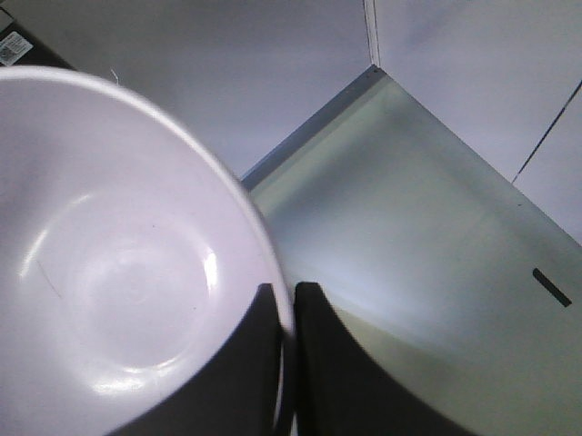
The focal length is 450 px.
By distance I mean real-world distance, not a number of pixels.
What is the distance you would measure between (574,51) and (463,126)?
451 millimetres

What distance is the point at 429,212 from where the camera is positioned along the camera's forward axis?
1123 millimetres

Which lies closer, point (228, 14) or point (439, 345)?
point (228, 14)

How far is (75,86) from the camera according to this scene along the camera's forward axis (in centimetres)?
10.9

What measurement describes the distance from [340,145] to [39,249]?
1.098 m

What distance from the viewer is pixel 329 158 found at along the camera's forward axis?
1.214m

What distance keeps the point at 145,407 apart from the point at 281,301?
0.260 ft

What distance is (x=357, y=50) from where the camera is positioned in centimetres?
108.2

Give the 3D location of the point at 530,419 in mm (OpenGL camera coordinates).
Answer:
(512, -464, -961)

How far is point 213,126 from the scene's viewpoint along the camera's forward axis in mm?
965

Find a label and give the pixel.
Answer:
(14,46)

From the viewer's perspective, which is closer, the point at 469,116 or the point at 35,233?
the point at 35,233

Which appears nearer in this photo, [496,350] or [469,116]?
[469,116]

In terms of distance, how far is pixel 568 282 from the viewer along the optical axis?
3.317ft

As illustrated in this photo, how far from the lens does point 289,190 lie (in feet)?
3.953

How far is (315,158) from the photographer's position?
4.019 ft

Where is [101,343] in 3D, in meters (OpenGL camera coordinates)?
(-0.066, -0.050, -0.158)

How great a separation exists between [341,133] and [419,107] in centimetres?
21.7

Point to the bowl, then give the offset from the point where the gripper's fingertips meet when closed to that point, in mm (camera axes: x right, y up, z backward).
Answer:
[119,273], offset (-60, 5, -38)
